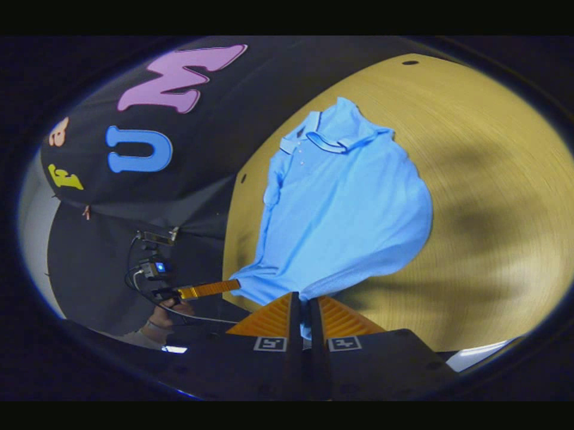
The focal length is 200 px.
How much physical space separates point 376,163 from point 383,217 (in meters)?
0.095

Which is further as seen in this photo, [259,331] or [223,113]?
[223,113]

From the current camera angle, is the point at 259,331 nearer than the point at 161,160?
Yes

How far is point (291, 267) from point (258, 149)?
0.634 metres

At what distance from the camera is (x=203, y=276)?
43.05 inches

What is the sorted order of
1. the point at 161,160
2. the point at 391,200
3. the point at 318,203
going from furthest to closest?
the point at 161,160
the point at 318,203
the point at 391,200

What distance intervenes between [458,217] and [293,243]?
0.919 ft

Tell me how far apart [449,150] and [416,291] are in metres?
0.197

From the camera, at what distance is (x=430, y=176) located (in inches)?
7.02

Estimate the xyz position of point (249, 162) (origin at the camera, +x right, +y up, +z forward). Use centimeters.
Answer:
(-17.1, 27.1, 82.3)

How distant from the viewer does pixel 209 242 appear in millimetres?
967

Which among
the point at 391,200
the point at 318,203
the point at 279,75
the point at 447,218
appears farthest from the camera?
the point at 279,75

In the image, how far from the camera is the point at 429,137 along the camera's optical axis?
183 millimetres

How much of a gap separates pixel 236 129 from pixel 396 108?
58.0 cm

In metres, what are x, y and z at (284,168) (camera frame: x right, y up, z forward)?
(-0.008, 0.139, 0.483)

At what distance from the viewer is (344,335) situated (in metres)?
0.074

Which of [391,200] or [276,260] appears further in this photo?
[276,260]

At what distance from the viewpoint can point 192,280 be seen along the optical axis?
108.4 centimetres

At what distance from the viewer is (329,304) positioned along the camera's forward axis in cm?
11.4

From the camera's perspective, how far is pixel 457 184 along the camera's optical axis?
146 mm

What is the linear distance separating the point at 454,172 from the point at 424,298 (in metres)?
0.168

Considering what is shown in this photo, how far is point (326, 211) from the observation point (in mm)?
312

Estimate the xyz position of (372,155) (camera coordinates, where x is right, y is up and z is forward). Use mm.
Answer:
(127, 104, 256)
